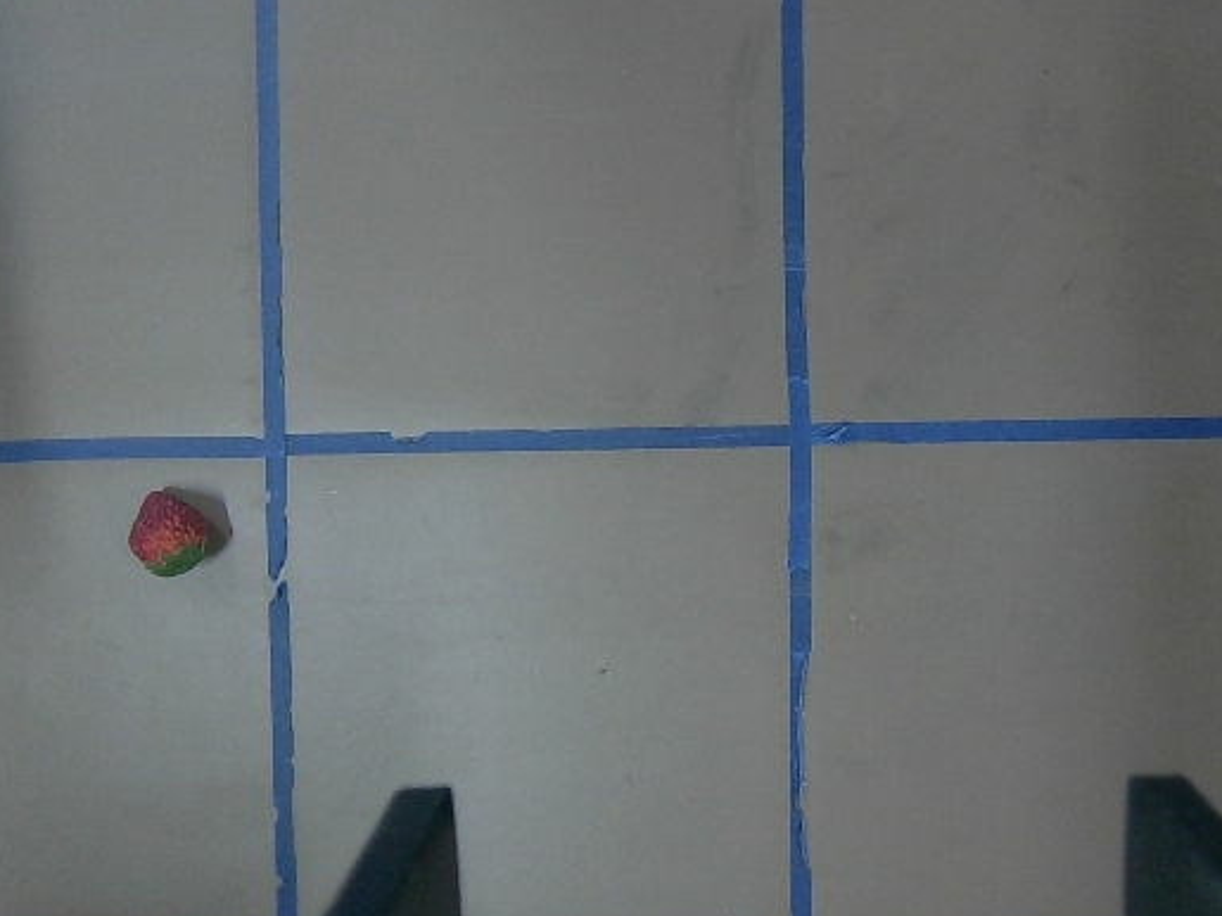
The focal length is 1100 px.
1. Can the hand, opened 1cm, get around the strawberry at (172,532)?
No.
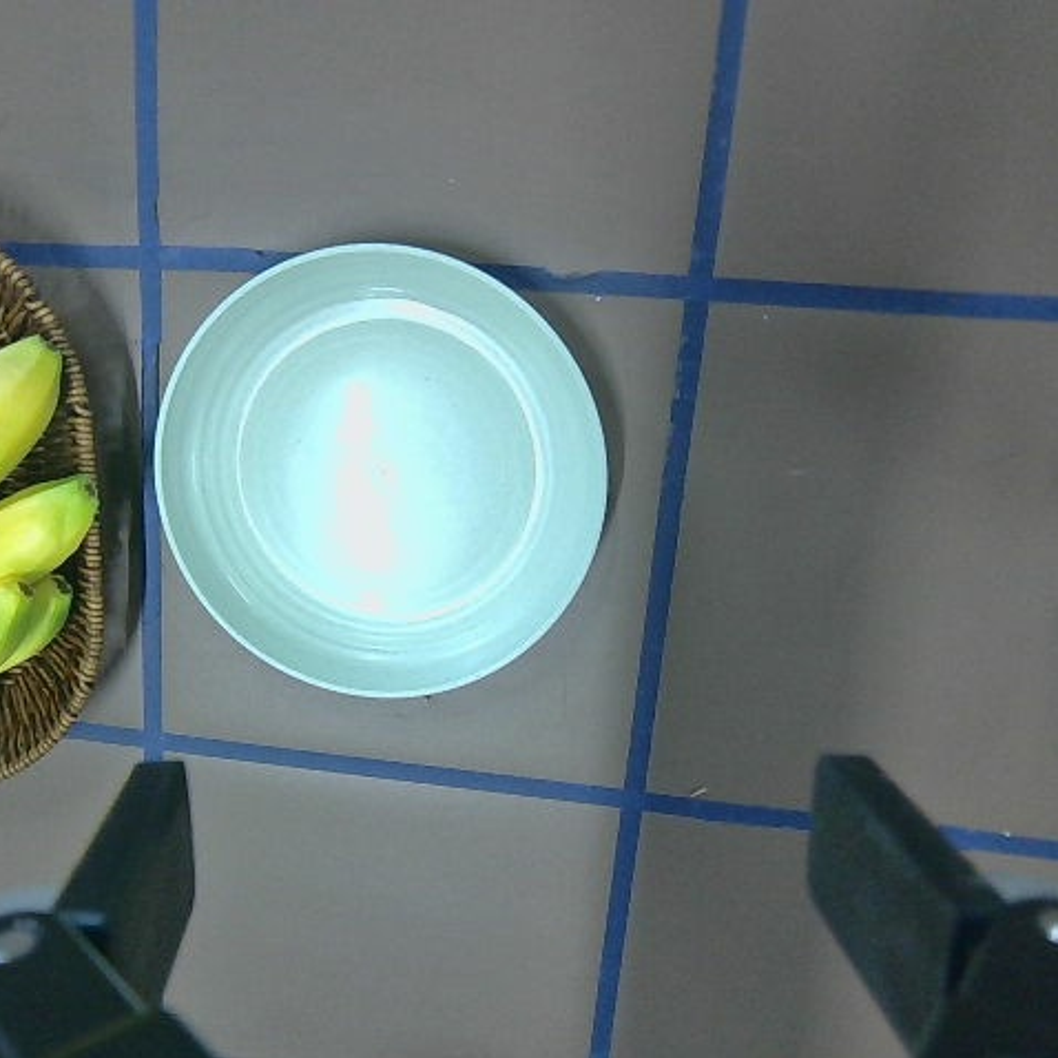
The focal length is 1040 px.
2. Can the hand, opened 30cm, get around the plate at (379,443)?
Yes.
